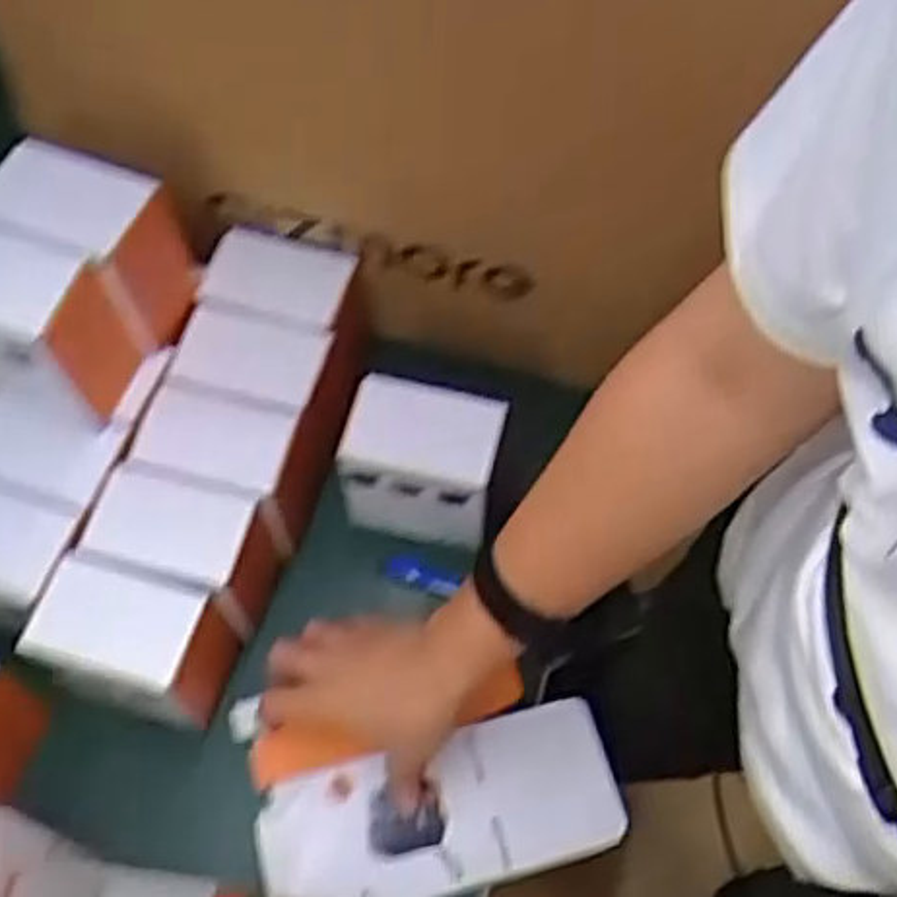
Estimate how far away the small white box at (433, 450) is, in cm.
77.6
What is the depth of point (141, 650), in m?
0.682
